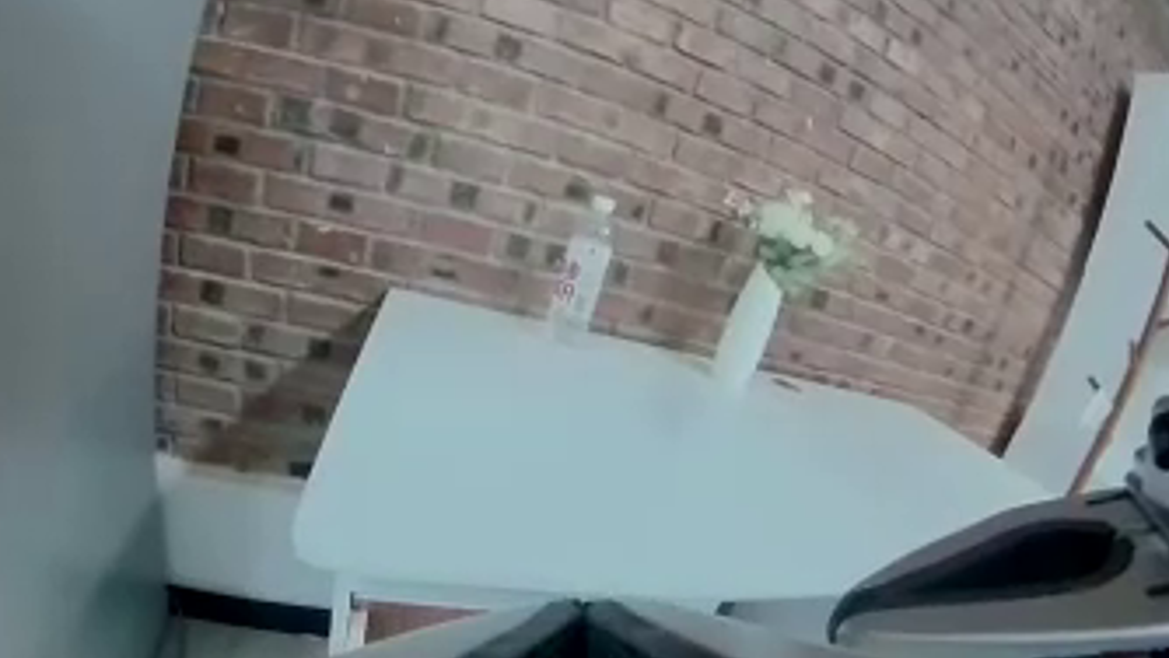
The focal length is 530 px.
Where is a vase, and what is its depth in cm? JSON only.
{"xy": [757, 302], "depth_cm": 80.0}
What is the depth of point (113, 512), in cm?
57.5
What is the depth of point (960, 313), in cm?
114.7
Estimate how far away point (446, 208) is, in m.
0.78
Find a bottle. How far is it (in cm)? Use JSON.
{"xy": [586, 260], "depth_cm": 73.2}
